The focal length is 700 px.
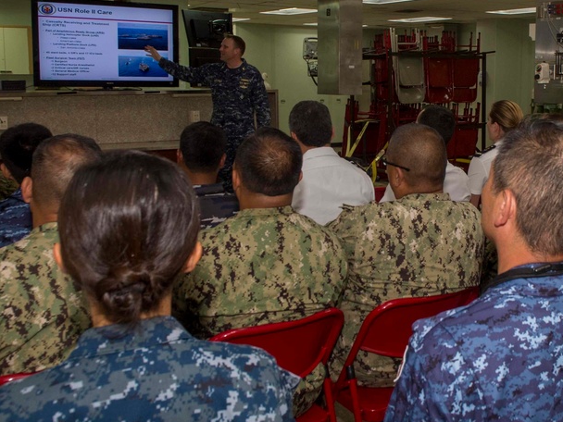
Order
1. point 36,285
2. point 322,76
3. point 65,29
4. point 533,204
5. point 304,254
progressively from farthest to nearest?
1. point 322,76
2. point 65,29
3. point 304,254
4. point 36,285
5. point 533,204

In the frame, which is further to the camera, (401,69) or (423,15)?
(423,15)

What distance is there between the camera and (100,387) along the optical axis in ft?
3.01

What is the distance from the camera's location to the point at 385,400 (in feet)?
7.13

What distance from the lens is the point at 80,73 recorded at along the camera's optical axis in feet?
20.6

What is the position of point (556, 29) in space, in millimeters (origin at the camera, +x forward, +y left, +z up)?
(5431, -2181, 1447)

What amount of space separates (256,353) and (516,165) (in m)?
0.56

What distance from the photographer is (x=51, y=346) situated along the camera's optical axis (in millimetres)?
1705

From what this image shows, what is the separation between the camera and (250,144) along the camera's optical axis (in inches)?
85.6

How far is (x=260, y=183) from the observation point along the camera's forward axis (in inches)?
83.2

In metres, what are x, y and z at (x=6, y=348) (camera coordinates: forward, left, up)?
(1.66, 0.63, -0.32)

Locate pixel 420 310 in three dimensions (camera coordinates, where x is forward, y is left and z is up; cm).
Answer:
(211, -43, -30)

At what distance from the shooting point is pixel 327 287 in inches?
80.4

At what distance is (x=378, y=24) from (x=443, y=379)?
1319cm

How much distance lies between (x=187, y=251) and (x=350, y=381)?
124 cm

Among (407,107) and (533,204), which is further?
(407,107)

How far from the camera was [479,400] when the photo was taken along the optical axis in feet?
3.41

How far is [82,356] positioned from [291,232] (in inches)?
43.6

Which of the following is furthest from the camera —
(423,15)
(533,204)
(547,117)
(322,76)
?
(423,15)

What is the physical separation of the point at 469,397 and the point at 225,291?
102cm

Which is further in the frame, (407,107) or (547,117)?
(407,107)

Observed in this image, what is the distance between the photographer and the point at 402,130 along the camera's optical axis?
2552mm

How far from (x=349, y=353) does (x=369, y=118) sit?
7523mm
